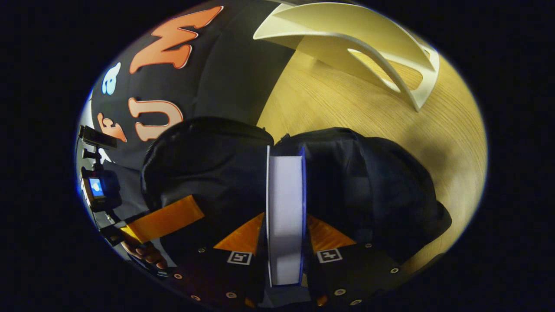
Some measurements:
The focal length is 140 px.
Measured point to point, the book near (285, 203) and the point at (251, 60) are 55.3 cm apart.
Of the two, the book near (285, 203) and the point at (251, 60), the one nearest the camera is the book near (285, 203).
The scene depth at the point at (328, 118) is 25.5 cm.
When the point at (254, 120) and the point at (174, 103) are compared by camera distance, the farther is the point at (254, 120).
Depth-wise, of the point at (211, 63) and the point at (287, 200), the nearer is the point at (287, 200).
The direct distance between the point at (287, 200) and the point at (211, 63) works out to 55.7 cm.
In the real scene, the point at (254, 120) and the point at (328, 118) are separated by 53.0 cm, point to point.
